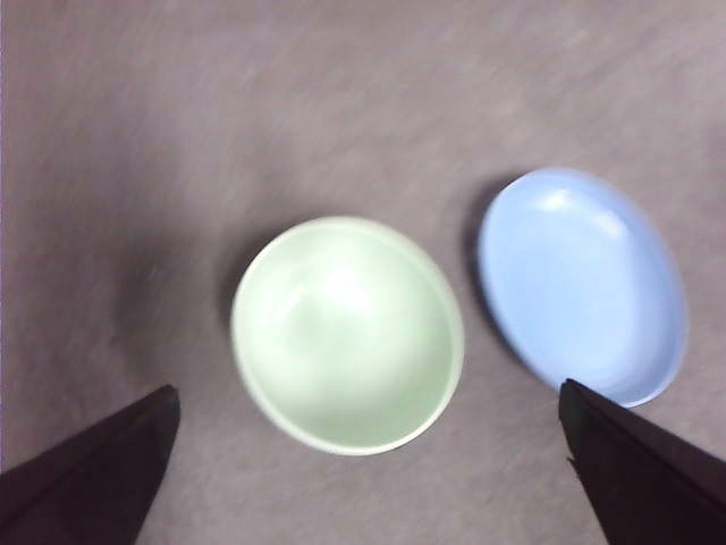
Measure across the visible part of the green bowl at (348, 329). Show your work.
Actual size ≈ 13.6 cm
Edge pixels: (262, 250), (433, 421)
Size in pixels = √((433 - 262)² + (421 - 250)²) = 242 px
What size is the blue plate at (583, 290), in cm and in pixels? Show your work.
Actual size ≈ 19.9 cm
Edge pixels: (507, 186), (661, 392)
Size in pixels = √((661 - 507)² + (392 - 186)²) = 257 px
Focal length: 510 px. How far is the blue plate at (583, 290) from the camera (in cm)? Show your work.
Depth = focal length · actual size / size in pixels = 510 · 19.9 / 257 = 39.5 cm
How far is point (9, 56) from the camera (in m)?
0.33
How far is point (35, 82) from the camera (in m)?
0.33
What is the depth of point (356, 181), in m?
0.40
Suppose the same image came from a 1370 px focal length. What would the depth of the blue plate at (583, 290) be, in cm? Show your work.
Depth = focal length · actual size / size in pixels = 1370 · 19.9 / 257 = 106.1 cm
